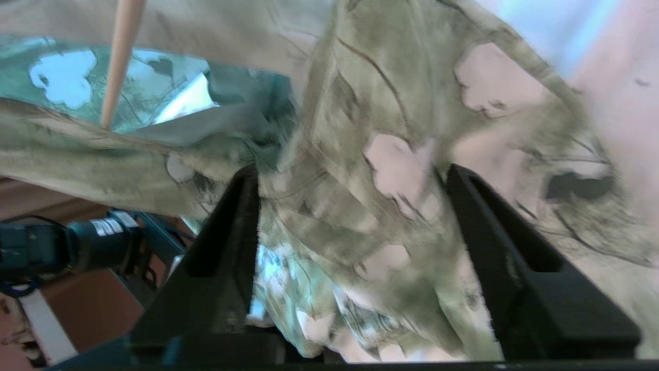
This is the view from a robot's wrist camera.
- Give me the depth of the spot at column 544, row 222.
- 17.9 cm
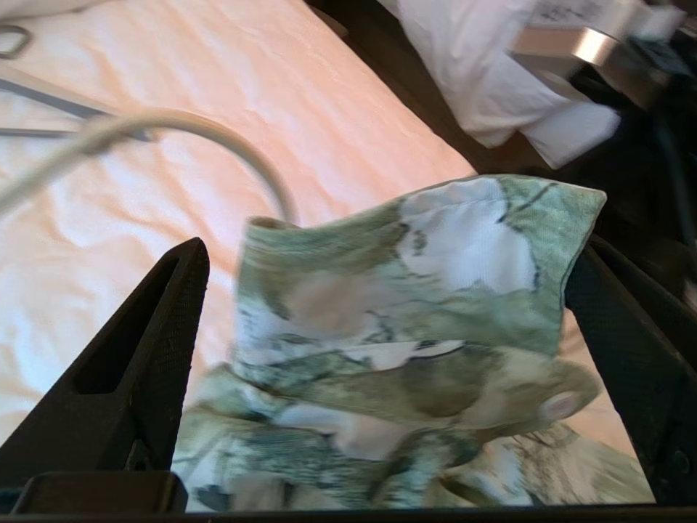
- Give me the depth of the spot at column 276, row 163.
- 51.3 cm
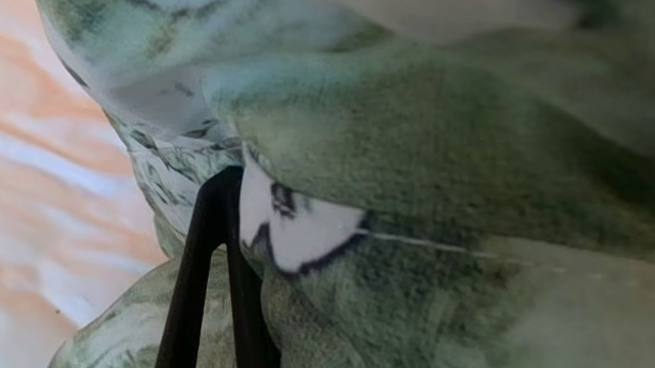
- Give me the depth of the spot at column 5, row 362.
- 30.8 cm
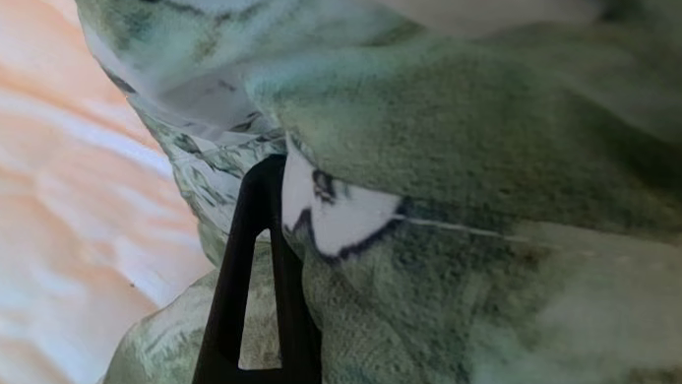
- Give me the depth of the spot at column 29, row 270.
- 33.4 cm
